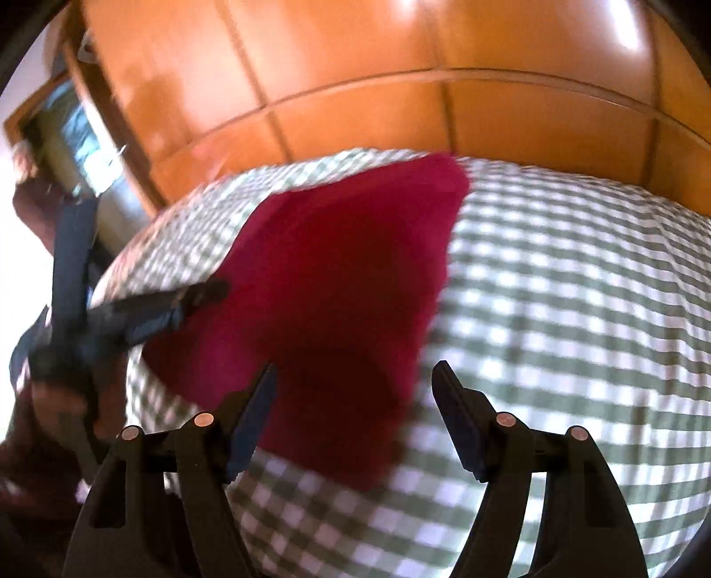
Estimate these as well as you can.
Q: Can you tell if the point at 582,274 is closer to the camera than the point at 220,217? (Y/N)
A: Y
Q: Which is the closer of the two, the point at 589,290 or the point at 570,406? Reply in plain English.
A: Of the point at 589,290 and the point at 570,406, the one in front from the camera's view is the point at 570,406.
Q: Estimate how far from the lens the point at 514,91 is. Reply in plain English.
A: The scene depth at the point at 514,91 is 32.2 centimetres.
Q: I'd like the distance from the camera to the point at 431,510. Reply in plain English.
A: The image puts the point at 431,510 at a depth of 11.3 centimetres.
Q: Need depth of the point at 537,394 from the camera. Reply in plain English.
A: The point at 537,394 sits 13.3 centimetres from the camera.
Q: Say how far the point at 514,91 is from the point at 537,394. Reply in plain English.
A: The Euclidean distance from the point at 514,91 to the point at 537,394 measures 49.8 centimetres.
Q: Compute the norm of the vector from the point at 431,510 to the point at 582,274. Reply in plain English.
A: The vector from the point at 431,510 to the point at 582,274 has a length of 21.0 centimetres.
